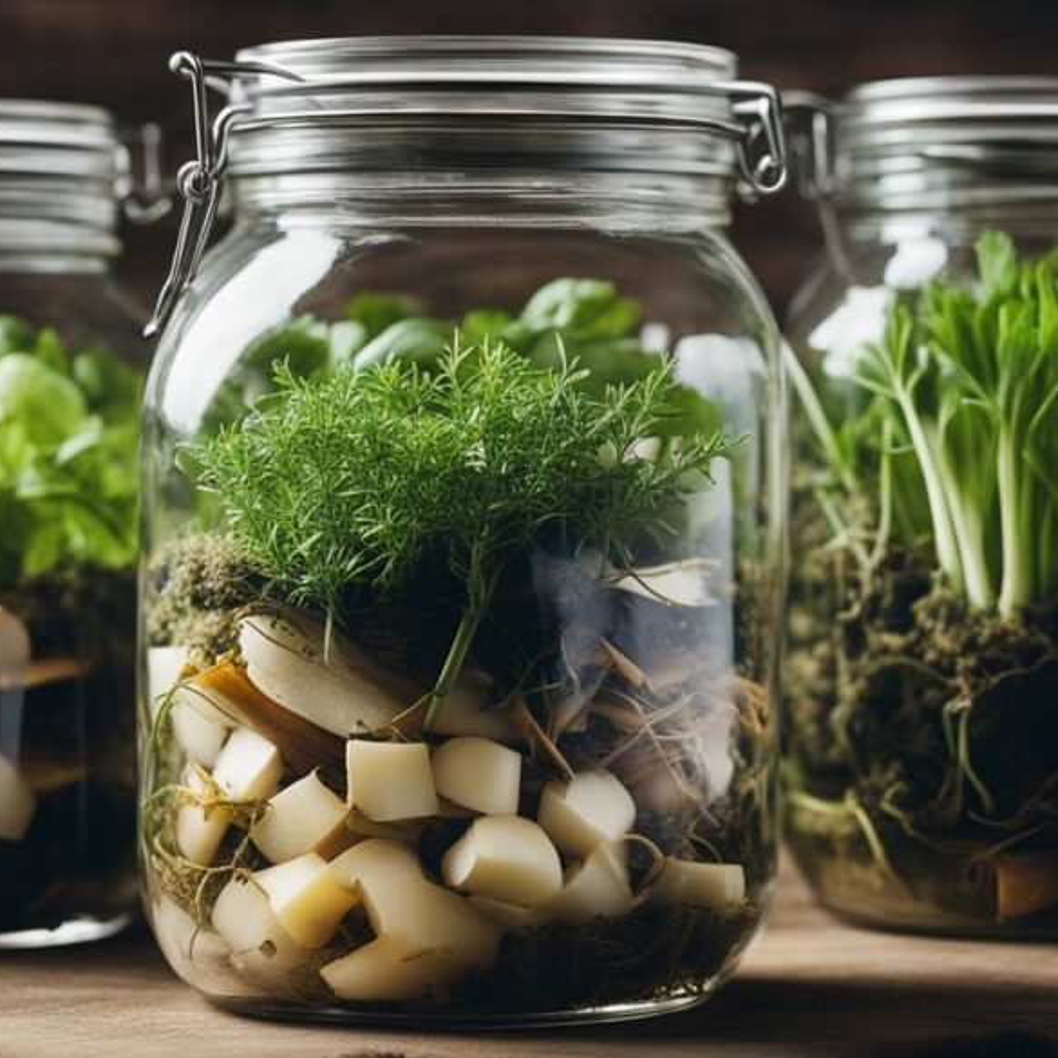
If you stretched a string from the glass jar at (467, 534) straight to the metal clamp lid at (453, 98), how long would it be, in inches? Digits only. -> 4.1
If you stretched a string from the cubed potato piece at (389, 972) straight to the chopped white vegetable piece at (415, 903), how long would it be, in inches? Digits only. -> 0.7
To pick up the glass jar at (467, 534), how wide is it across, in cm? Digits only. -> 13.6
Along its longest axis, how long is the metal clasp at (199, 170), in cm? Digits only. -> 6.3
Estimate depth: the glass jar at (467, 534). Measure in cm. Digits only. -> 78.0
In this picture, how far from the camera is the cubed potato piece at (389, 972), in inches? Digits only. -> 30.9
